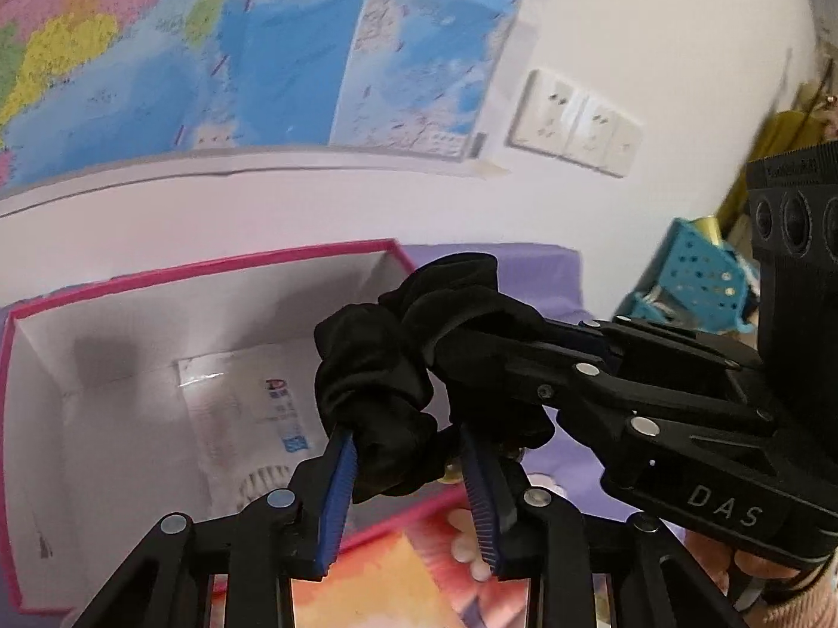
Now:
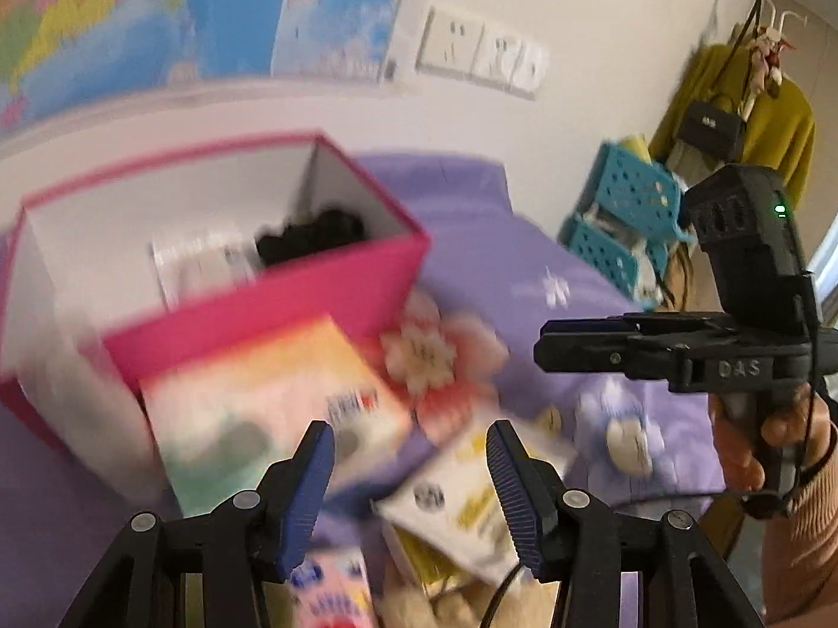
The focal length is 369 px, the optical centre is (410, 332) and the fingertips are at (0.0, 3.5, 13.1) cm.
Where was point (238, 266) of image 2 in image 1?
[285, 404]
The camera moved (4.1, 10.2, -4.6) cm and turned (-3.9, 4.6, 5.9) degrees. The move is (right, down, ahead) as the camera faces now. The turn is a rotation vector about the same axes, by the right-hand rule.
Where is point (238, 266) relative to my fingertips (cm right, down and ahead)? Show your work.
In image 1: (285, 404)
Lens distortion: too large to triangulate
Estimated depth ≈ 28.1 cm
Right of the camera ≈ -14.3 cm
Down from the camera ≈ -5.5 cm
From the fingertips = (right, down, depth) − fingertips = (-14.3, -5.5, 28.1) − (0.0, 3.5, 13.1) = (-14.3, -9.0, 15.0) cm
Between the fingers? no
